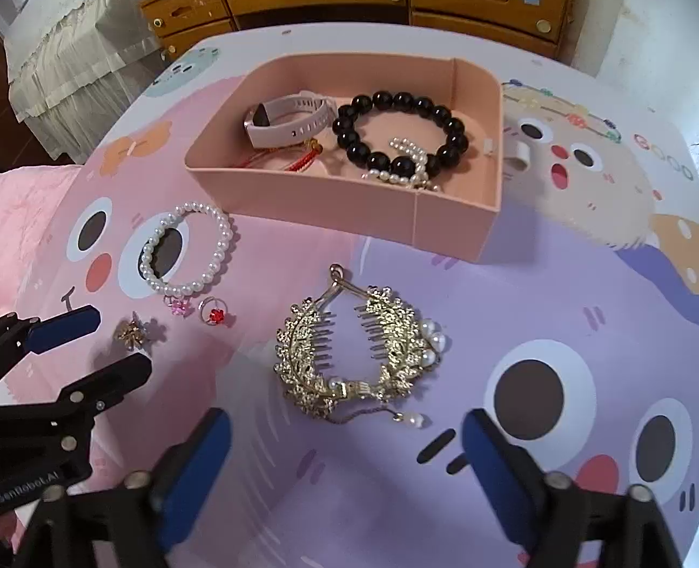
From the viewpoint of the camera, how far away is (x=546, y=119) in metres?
0.211

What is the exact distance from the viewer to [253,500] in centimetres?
13.6

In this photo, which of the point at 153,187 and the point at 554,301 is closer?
the point at 554,301

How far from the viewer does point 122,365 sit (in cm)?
13.0

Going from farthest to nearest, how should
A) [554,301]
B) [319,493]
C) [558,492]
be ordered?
[554,301] → [319,493] → [558,492]

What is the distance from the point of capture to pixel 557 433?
0.129 m

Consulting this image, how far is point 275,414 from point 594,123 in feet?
1.099

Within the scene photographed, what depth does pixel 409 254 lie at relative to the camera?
0.581ft

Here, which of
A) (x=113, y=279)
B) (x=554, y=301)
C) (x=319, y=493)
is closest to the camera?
(x=319, y=493)

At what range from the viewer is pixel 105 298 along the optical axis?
0.200 metres

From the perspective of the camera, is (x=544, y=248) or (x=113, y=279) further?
(x=113, y=279)

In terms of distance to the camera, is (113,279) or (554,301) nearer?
(554,301)

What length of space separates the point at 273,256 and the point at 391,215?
0.074 metres

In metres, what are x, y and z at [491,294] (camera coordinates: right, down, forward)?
(0.074, 0.004, 0.162)

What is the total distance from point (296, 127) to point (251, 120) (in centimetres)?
3.4

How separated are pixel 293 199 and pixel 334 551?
18.2 cm

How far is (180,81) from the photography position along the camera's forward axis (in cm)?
31.6

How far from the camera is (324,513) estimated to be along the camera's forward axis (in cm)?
13.0

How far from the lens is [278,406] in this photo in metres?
0.154

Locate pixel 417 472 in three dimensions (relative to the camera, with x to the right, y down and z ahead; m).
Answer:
(0.032, 0.087, 0.133)

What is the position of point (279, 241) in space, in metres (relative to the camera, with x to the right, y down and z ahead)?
(-0.041, -0.026, 0.192)

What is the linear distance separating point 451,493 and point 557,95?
0.326 meters

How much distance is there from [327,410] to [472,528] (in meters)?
0.094
